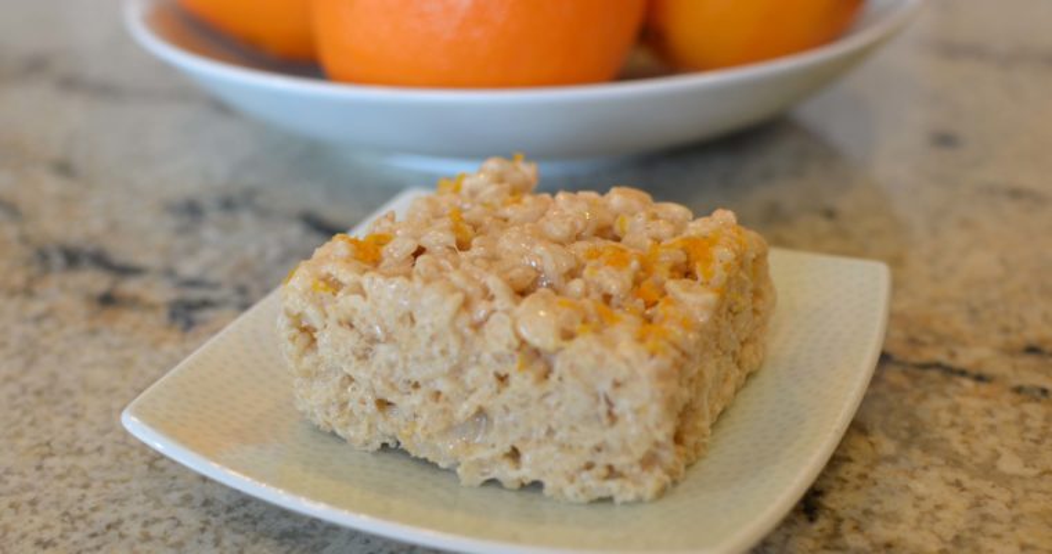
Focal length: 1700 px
Question: Whats the length of the rice krispie treat square
Report lengths in mm.
Answer: 78mm

